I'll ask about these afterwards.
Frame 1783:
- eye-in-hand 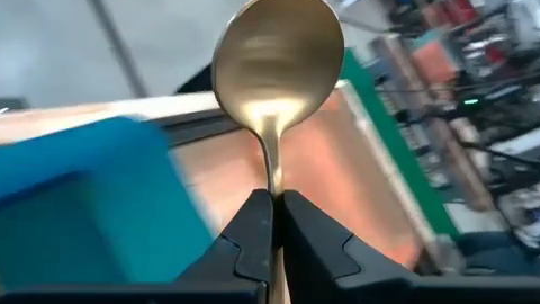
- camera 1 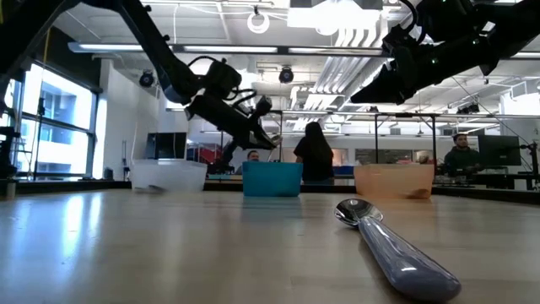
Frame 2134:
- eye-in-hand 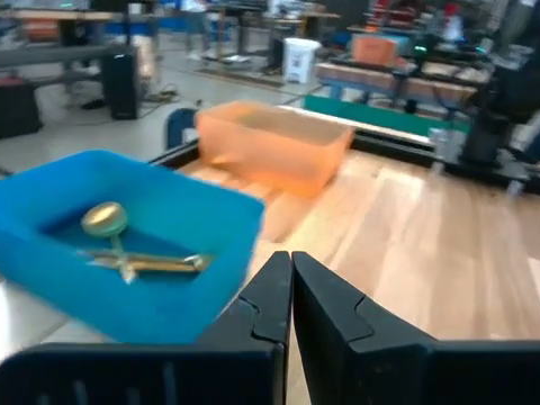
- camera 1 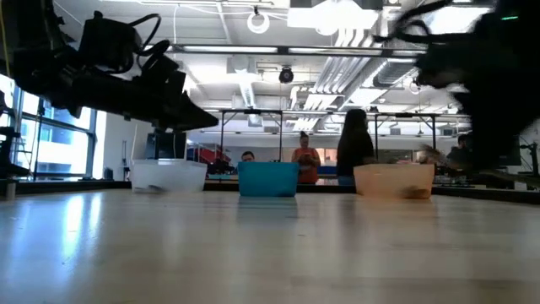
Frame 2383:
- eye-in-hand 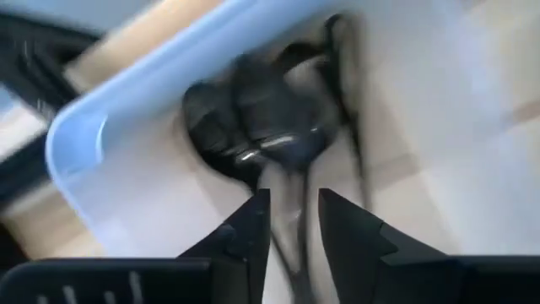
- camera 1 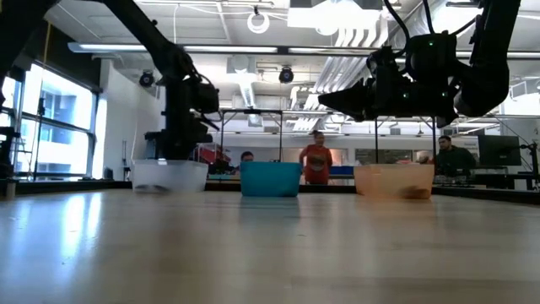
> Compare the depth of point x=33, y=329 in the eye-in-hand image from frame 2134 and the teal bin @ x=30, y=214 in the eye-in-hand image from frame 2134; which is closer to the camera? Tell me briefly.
Looks like point x=33, y=329 in the eye-in-hand image from frame 2134.
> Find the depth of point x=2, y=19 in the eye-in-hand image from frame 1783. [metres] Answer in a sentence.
It's about 1.137 metres away.
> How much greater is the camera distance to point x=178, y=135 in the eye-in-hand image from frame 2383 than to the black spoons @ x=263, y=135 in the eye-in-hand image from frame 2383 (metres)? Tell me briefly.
Around 0.023 metres, I think.
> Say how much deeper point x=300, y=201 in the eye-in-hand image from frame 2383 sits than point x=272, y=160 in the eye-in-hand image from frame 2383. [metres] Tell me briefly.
About 0.020 metres.
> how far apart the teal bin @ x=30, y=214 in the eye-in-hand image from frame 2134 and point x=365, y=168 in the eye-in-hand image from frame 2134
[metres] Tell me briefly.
About 0.432 metres.
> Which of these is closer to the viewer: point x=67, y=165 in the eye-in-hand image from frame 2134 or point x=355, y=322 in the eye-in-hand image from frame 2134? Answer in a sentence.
Point x=355, y=322 in the eye-in-hand image from frame 2134 is nearer the lens.
